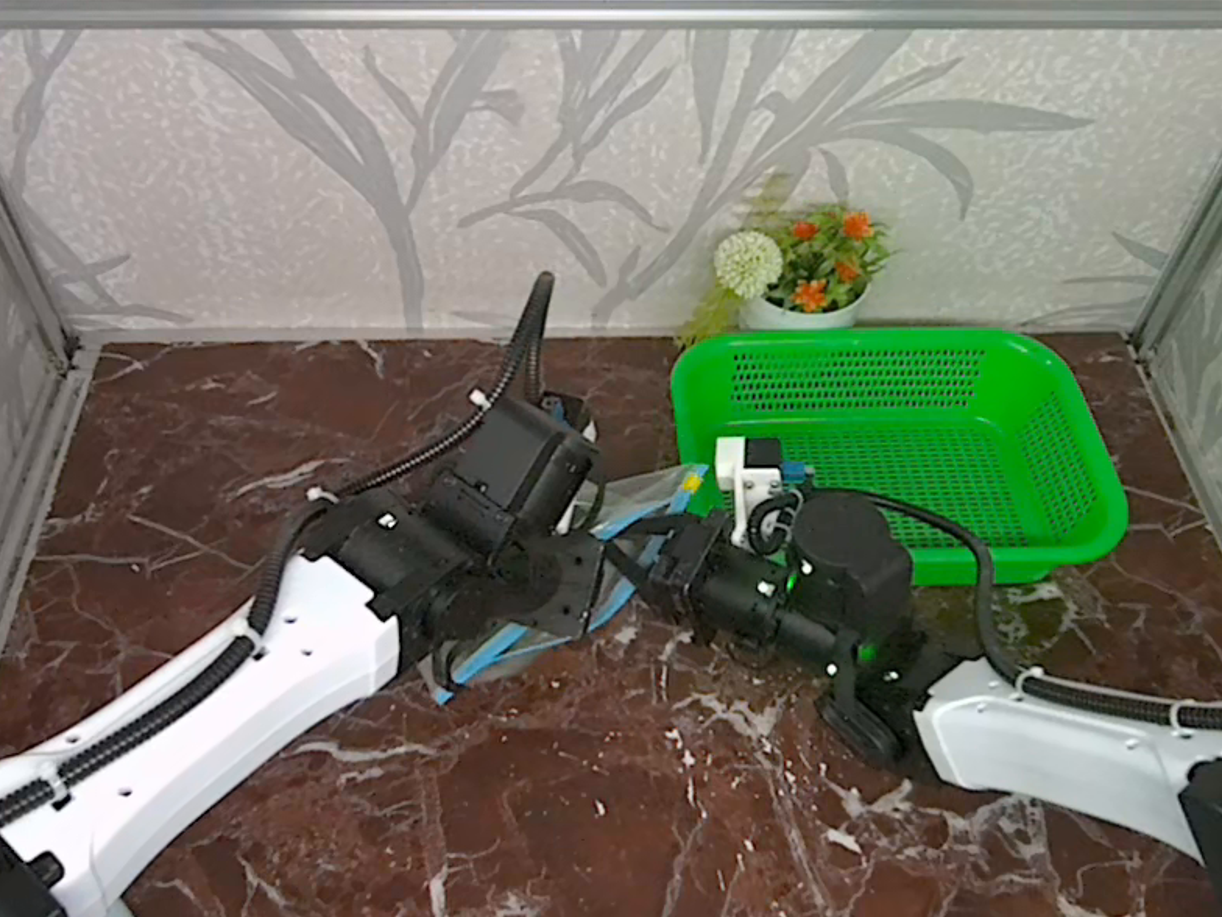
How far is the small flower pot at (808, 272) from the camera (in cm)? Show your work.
True size ≈ 11.8 cm
Opposite edges: (790, 214), (825, 331)
Size in pixels = √((825 - 790)² + (331 - 214)²) = 122 px
Focal length ≈ 1150 px
Depth = focal length · true size / size in pixels = 1150 · 11.8 / 122 = 111.2 cm
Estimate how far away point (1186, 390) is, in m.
1.233
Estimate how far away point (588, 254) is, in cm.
120.0
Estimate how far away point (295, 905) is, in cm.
85.8
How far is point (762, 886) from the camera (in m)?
0.865
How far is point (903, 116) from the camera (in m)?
1.072
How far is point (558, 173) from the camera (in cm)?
112.4
